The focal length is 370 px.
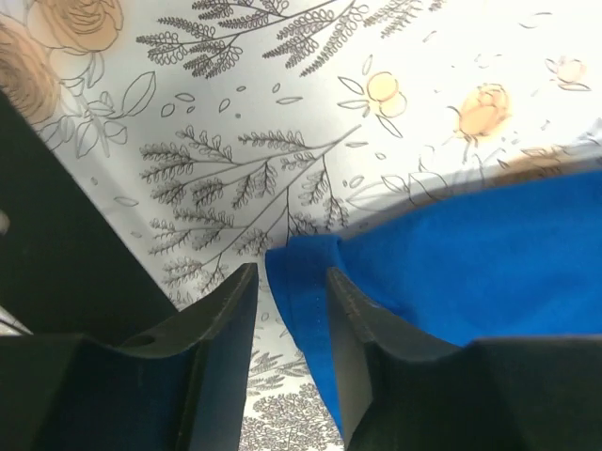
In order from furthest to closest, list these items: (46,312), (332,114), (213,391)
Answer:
(332,114), (46,312), (213,391)

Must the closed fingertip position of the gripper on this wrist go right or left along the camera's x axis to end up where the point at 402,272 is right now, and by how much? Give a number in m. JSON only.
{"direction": "right", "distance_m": 0.045}

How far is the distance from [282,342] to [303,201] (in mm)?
93

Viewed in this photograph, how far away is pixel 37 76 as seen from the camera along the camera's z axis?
5.13 inches

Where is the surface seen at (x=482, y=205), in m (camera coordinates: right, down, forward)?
(0.075, -0.009, 0.146)

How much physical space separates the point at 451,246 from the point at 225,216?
9.6 cm

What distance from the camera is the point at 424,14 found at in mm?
116

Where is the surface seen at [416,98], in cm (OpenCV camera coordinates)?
(4.4, -4.7, 13.0)

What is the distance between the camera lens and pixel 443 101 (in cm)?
13.1

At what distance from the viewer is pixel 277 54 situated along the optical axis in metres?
0.124

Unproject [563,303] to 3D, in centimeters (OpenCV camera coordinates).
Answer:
(12.5, 3.5, 16.8)

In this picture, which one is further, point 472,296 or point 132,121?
point 472,296

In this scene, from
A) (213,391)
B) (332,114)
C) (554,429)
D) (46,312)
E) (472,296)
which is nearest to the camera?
(554,429)

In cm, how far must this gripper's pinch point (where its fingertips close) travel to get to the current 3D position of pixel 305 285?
1.5

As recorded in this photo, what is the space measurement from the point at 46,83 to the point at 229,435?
0.438ft

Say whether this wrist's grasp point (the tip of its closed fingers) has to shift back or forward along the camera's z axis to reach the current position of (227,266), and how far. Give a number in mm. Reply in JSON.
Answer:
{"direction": "forward", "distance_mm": 28}

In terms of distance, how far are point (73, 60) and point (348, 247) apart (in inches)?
4.88

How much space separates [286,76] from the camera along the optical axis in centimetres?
12.8

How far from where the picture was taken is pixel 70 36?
12.3 centimetres

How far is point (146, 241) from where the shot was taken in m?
0.170

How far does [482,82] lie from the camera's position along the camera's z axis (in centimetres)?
12.7

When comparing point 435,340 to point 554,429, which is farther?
point 435,340

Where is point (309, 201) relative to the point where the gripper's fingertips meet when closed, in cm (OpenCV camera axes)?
(0.8, -3.0, 0.6)

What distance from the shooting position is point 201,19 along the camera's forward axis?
0.119m

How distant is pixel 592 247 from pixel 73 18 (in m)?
0.215

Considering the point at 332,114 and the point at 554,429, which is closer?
the point at 554,429

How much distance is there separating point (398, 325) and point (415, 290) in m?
0.072
